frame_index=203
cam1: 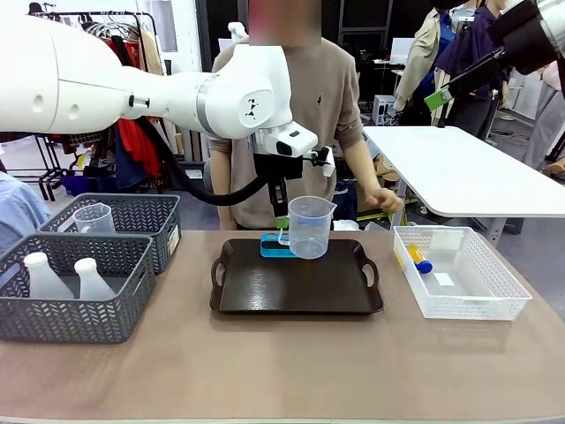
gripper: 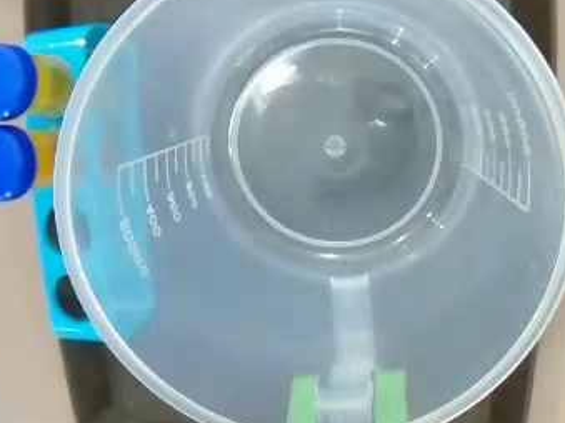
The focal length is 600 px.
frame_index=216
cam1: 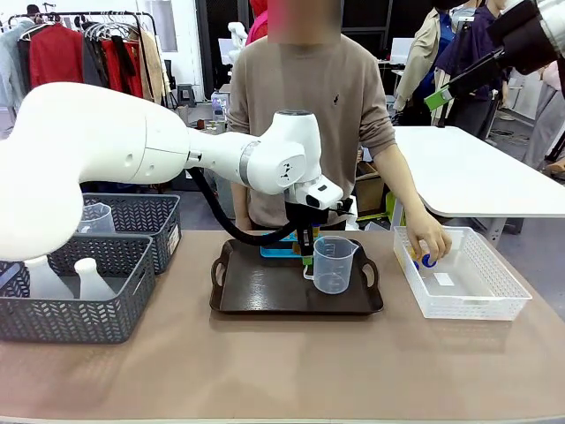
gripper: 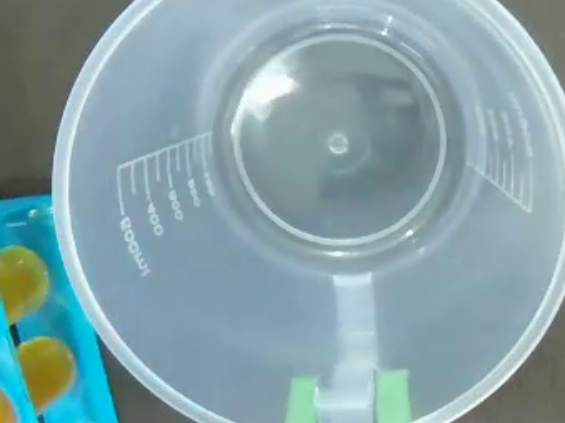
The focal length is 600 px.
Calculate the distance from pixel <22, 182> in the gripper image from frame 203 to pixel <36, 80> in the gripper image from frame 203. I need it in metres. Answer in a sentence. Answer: From pixel <22, 182> in the gripper image from frame 203 to pixel <36, 80> in the gripper image from frame 203 it is 0.044 m.
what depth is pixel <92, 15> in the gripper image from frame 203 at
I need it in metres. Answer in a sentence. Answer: Seen from the camera, pixel <92, 15> in the gripper image from frame 203 lies at a depth of 0.337 m.
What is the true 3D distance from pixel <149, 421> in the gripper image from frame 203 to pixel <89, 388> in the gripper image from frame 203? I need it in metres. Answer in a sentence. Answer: The straight-line distance between pixel <149, 421> in the gripper image from frame 203 and pixel <89, 388> in the gripper image from frame 203 is 0.049 m.
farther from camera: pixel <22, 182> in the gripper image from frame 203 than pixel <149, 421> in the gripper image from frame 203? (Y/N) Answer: N
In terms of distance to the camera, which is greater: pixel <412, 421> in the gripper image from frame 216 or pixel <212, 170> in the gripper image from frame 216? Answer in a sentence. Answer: Of pixel <412, 421> in the gripper image from frame 216 and pixel <212, 170> in the gripper image from frame 216, the more remote from the camera is pixel <212, 170> in the gripper image from frame 216.
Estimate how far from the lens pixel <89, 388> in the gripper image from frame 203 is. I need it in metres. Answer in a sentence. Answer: The camera sees pixel <89, 388> in the gripper image from frame 203 at a depth of 0.377 m.
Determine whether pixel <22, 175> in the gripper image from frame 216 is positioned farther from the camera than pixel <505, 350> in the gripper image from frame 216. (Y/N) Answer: Y
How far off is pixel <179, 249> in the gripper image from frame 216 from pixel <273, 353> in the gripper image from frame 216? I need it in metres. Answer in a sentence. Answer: In the real scene, pixel <273, 353> in the gripper image from frame 216 and pixel <179, 249> in the gripper image from frame 216 are separated by 0.035 m, point to point.
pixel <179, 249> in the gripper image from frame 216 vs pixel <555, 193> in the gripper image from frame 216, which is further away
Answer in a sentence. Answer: Comparing how far pixel <179, 249> in the gripper image from frame 216 and pixel <555, 193> in the gripper image from frame 216 are from the camera, the farther is pixel <179, 249> in the gripper image from frame 216.
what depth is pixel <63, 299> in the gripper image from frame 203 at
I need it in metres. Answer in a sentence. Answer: The depth of pixel <63, 299> in the gripper image from frame 203 is 0.318 m.
